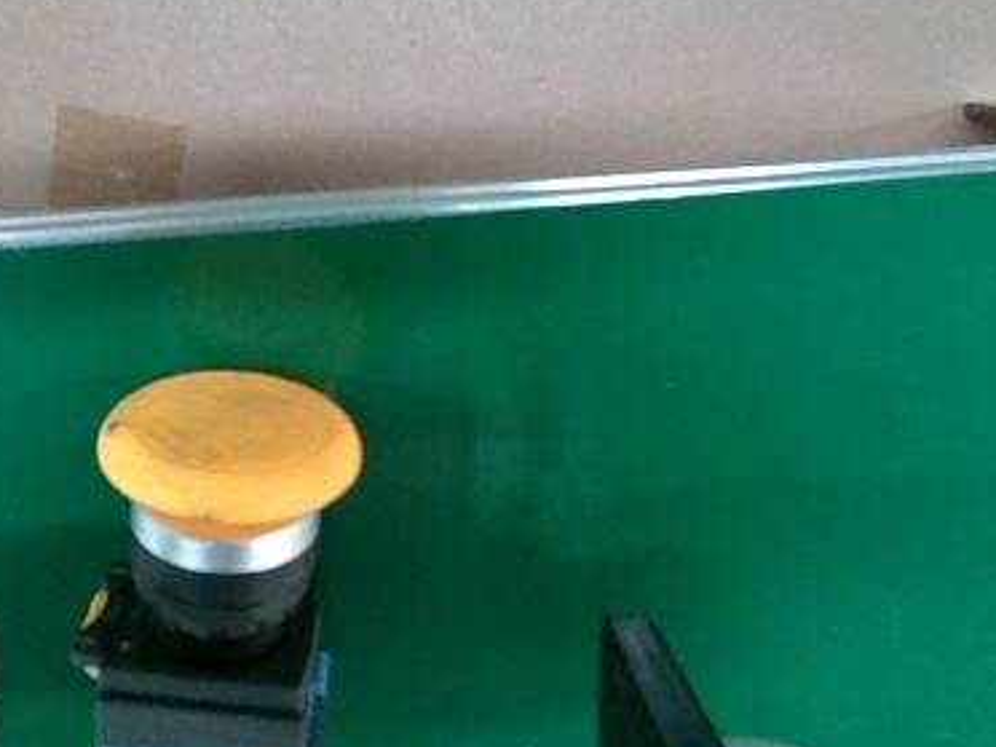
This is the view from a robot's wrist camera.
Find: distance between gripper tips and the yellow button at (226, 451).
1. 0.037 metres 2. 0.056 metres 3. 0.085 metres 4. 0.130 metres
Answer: 1. 0.037 metres
